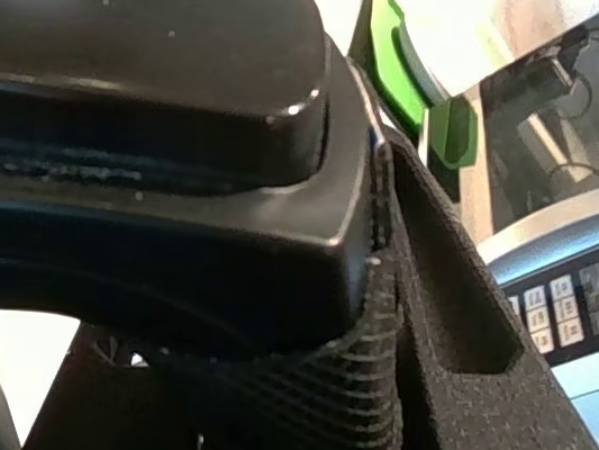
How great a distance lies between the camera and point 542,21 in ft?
4.67

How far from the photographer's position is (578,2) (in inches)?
54.82

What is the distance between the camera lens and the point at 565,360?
1.599ft

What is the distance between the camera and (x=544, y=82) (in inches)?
29.41

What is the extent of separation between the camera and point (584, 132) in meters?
0.64

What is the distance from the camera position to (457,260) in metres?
0.09

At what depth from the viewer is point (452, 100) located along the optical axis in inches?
33.93

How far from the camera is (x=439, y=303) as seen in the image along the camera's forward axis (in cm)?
8.8

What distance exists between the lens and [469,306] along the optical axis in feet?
0.28
